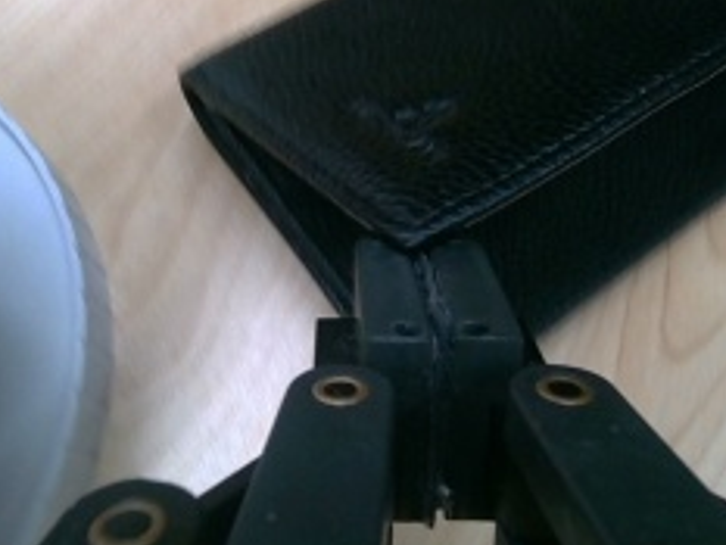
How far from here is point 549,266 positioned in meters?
0.138

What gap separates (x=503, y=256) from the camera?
138 mm

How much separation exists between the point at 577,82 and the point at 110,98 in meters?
0.114

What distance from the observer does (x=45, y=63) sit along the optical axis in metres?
0.171

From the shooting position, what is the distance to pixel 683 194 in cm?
15.2

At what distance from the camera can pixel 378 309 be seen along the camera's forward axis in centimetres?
8.6

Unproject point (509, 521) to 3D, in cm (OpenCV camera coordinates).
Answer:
(1.7, 2.8, 7.8)

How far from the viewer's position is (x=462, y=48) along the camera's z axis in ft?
0.425

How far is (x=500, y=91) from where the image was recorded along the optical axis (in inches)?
4.61

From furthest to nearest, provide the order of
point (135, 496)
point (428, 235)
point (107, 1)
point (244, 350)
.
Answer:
point (107, 1) > point (244, 350) > point (428, 235) > point (135, 496)

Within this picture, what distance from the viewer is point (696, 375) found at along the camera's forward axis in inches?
5.83

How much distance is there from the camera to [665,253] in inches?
6.19

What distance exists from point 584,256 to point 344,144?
5.9 centimetres

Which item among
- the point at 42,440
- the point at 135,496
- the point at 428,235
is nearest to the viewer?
the point at 135,496

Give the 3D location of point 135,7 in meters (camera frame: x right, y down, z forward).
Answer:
(-0.062, -0.072, 0.178)

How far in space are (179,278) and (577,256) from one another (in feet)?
0.284

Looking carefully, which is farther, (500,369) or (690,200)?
(690,200)

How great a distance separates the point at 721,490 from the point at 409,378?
3.74 inches

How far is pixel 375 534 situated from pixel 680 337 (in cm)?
11.8

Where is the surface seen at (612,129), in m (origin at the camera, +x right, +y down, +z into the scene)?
(0.039, -0.023, 0.106)

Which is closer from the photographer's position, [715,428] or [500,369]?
[500,369]

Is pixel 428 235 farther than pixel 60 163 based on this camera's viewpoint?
No

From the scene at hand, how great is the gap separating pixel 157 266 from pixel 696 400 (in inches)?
4.76
